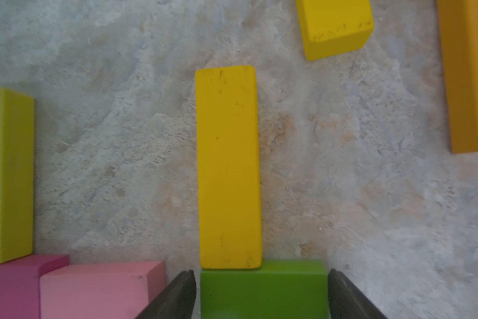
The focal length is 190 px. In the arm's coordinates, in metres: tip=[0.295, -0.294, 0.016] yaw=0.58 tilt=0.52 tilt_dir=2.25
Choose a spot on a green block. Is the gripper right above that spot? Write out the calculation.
Green block: at (262, 298)
Going straight down, the gripper lands at: (261, 277)
Gap right in the picture ≈ 0.001 m
Gap up in the picture ≈ -0.002 m
Picture right, in the arm's axes = (cos(yaw), sin(yaw)) = (cos(0.58), sin(0.58)) = (0.836, 0.548)
Picture up, in the arm's axes = (-sin(yaw), cos(yaw)) = (-0.548, 0.836)
Move = gap right · picture right + gap up · picture up = 0.001 · (0.836, 0.548) + (-0.002) · (-0.548, 0.836) = (0.002, -0.001) m
New position = tip + move = (0.295, -0.294) + (0.002, -0.001) = (0.297, -0.295) m
Length of the move = √(0.002² + (-0.001)²) = 0.002 m
Lined up (within 0.02 m)? 0.002 < 0.02, so yes
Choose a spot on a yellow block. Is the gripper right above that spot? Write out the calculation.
Yellow block: at (229, 168)
Going straight down, the gripper lands at: (261, 277)
Gap right in the picture ≈ -0.013 m
Gap up in the picture ≈ 0.051 m
Picture right, in the arm's axes = (cos(yaw), sin(yaw)) = (cos(0.58), sin(0.58)) = (0.836, 0.548)
Picture up, in the arm's axes = (-sin(yaw), cos(yaw)) = (-0.548, 0.836)
Move = gap right · picture right + gap up · picture up = -0.013 · (0.836, 0.548) + 0.051 · (-0.548, 0.836) = (-0.039, 0.036) m
New position = tip + move = (0.295, -0.294) + (-0.039, 0.036) = (0.256, -0.258) m
Length of the move = √((-0.039)² + 0.036²) = 0.053 m
Lined up (within 0.02 m)? 0.053 ≥ 0.02, so no
